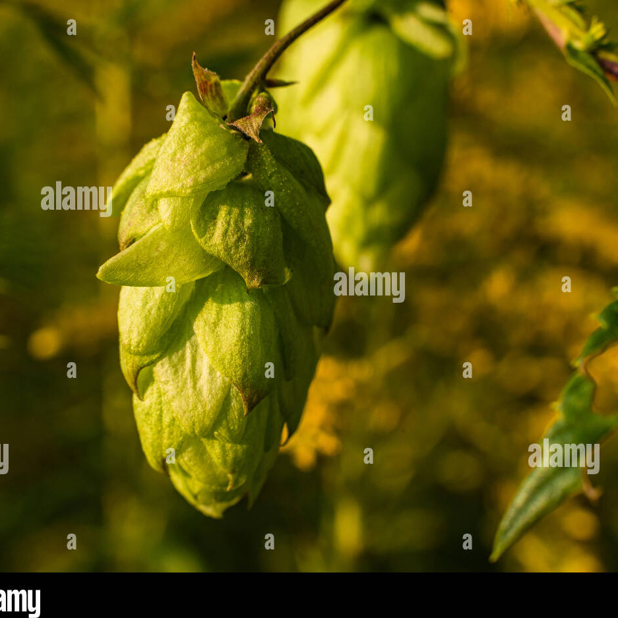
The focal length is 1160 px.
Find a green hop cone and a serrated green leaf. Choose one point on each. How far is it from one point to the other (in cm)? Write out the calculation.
Green hop cone: at (221, 294), depth ≈ 12.2 cm
Serrated green leaf: at (555, 477), depth ≈ 11.0 cm
Offset in the image plane ≈ 3.7 cm
Depth offset = 12.2 - 11.0 = 1.2 cm
Total distance = √(offset in the image plane² + depth offset²) = √(3.7² + 1.2²) = 3.9 cm
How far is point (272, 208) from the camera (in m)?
0.119
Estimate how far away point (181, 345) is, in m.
0.124
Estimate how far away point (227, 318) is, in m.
0.121
